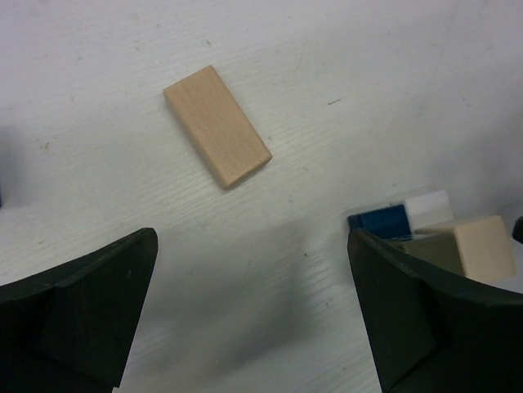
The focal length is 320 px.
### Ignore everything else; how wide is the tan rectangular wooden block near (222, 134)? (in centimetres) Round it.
roughly 3 cm

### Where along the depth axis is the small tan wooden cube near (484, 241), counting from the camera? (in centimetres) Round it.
roughly 16 cm

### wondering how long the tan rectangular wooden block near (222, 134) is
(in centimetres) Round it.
roughly 6 cm

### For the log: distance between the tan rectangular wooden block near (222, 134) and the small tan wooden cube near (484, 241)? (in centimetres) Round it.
roughly 14 cm

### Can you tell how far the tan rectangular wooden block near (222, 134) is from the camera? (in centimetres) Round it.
roughly 16 cm

